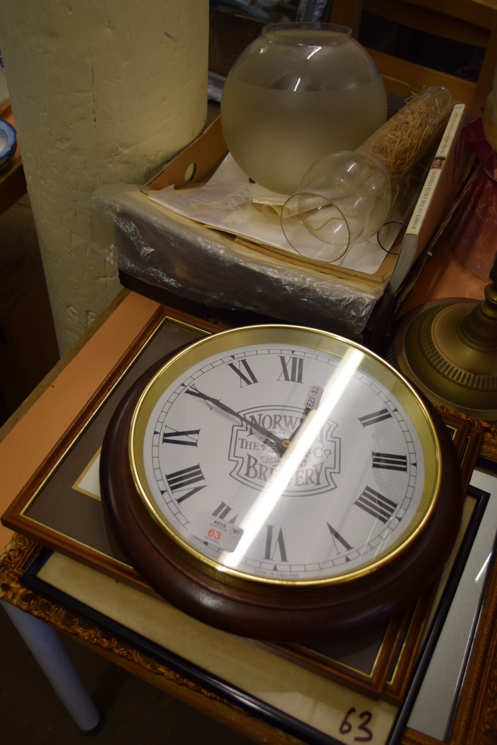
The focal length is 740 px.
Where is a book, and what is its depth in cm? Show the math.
Pixel: (431, 197)
Opposite edges: (393, 293), (464, 106)
Size in pixels = √((464 − 393)² + (293 − 106)²) = 200 px
Real size ≈ 24.0 cm
Depth = focal length × real size / size in pixels = 740 × 24.0 / 200 = 88.8 cm
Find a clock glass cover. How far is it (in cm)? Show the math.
Pixel: (284, 456)
Opposite edges: (132, 425), (438, 485)
Size in pixels = √((438 − 132)² + (485 − 425)²) = 312 px
Real size ≈ 29.5 cm
Depth = focal length × real size / size in pixels = 740 × 29.5 / 312 = 70.0 cm
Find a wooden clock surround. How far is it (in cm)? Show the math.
Pixel: (258, 597)
Opposite edges: (109, 525), (428, 585)
Size in pixels = √((428 − 109)² + (585 − 525)²) = 325 px
Real size ≈ 28.0 cm
Depth = focal length × real size / size in pixels = 740 × 28.0 / 325 = 63.8 cm
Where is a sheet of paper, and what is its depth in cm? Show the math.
Pixel: (252, 214)
Opposite edges: (156, 191), (381, 261)
Size in pixels = √((381 − 156)² + (261 − 191)²) = 236 px
Real size ≈ 30.3 cm
Depth = focal length × real size / size in pixels = 740 × 30.3 / 236 = 95.0 cm
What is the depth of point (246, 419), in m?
0.725
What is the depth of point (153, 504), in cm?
66.4
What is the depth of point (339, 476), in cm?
69.2
